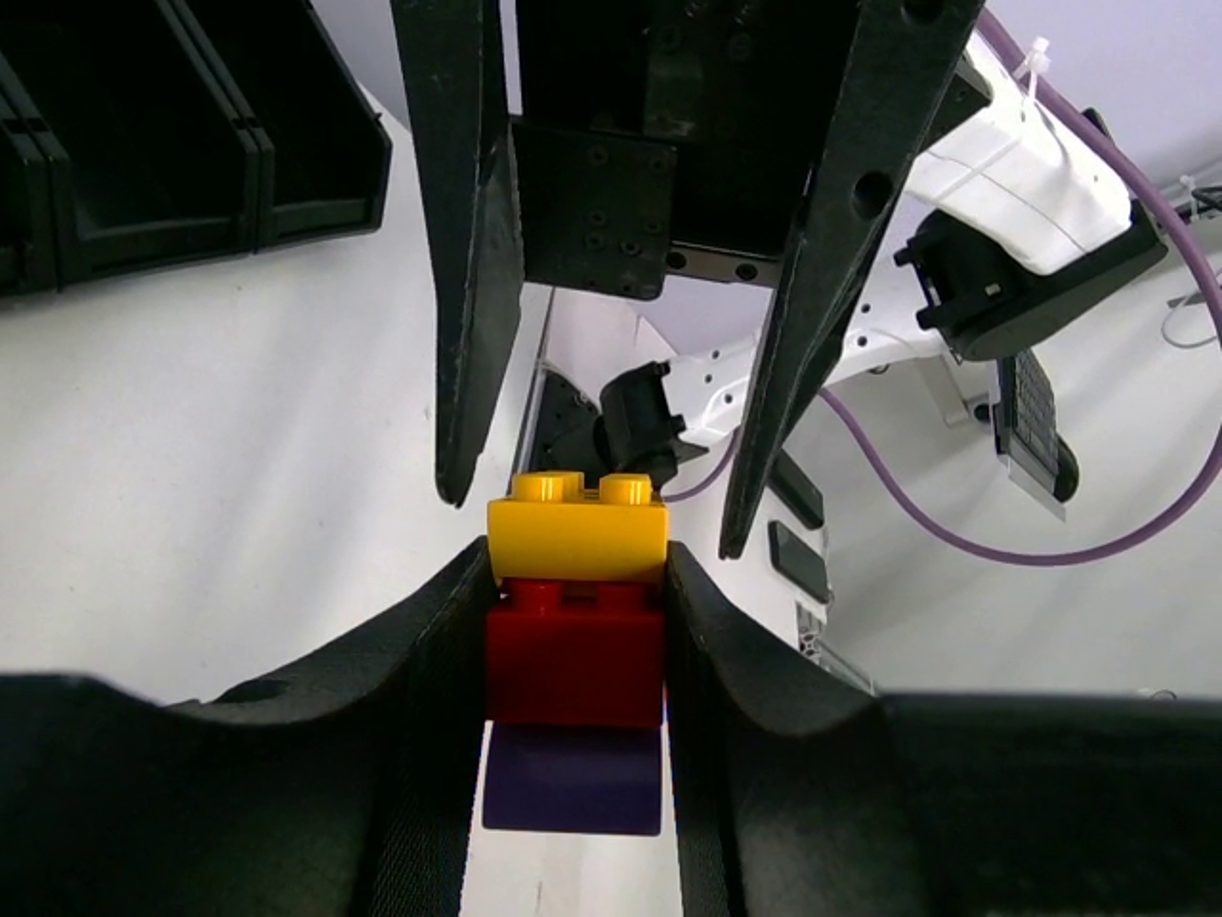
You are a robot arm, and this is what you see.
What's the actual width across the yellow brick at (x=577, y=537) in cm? 3.2
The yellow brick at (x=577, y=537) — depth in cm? 13.0
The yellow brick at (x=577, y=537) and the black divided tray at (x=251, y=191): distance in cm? 41.5
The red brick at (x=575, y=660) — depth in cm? 12.6
